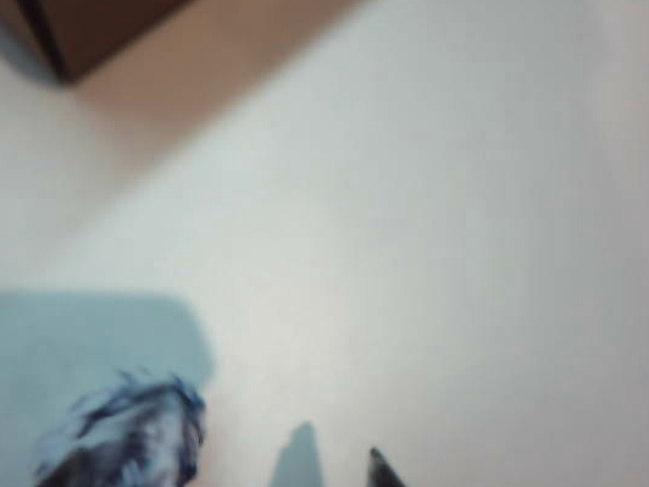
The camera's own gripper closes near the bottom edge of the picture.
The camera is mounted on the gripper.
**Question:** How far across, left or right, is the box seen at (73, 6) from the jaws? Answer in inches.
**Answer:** left by 1.5 inches

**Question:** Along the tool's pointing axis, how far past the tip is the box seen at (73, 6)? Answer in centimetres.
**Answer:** 7.2 centimetres

